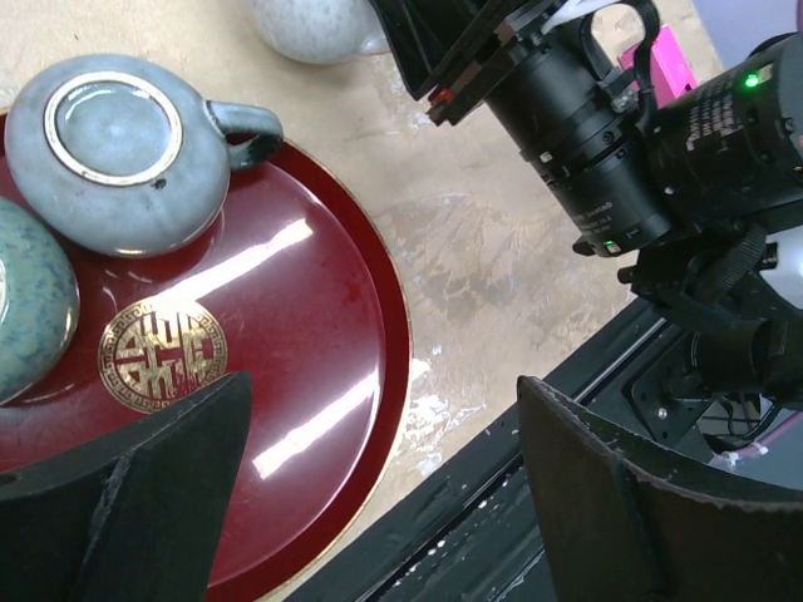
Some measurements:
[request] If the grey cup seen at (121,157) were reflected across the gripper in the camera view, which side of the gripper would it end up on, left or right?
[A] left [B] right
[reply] B
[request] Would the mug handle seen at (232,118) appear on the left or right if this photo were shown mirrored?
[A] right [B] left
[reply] A
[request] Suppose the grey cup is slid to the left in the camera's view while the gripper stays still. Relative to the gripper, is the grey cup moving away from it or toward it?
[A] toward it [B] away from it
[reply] B
